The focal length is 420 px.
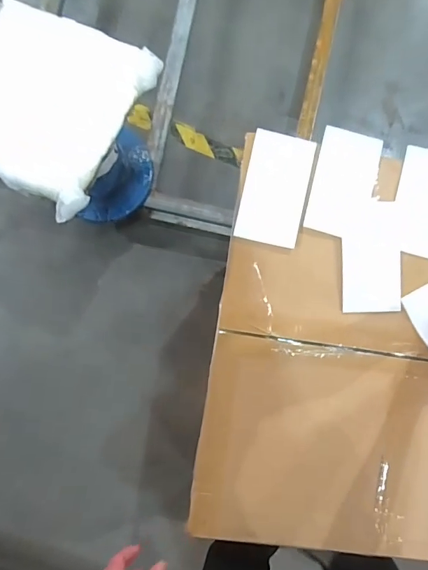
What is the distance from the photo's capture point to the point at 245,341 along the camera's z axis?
20.87 inches

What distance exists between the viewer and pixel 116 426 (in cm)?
107.2

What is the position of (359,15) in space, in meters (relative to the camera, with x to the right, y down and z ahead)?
(0.416, -0.729, 1.212)

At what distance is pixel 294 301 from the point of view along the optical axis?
53.8 cm

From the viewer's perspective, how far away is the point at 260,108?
1220 mm

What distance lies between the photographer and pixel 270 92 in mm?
1226

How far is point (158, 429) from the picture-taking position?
1.095m

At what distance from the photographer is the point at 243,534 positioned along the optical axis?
482 millimetres

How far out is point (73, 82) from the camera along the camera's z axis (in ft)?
2.544

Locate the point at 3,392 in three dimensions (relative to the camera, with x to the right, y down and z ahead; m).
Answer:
(-0.503, 0.280, 1.101)

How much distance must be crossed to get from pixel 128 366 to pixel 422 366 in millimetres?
790

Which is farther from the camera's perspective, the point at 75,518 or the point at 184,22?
the point at 184,22

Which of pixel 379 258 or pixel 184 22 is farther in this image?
pixel 184 22

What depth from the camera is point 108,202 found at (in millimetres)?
1014

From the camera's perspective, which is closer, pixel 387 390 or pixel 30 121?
pixel 387 390

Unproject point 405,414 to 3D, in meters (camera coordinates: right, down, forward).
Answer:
(0.255, 0.174, 0.503)

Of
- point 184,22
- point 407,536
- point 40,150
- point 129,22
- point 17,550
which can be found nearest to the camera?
point 407,536

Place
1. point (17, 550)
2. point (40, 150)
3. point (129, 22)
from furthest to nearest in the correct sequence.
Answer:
1. point (129, 22)
2. point (17, 550)
3. point (40, 150)

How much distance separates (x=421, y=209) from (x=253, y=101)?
0.800m

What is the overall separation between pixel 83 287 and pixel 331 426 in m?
0.811

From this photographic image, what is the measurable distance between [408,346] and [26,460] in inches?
34.72

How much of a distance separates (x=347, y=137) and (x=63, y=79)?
47.7 centimetres

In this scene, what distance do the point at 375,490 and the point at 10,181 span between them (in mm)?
719
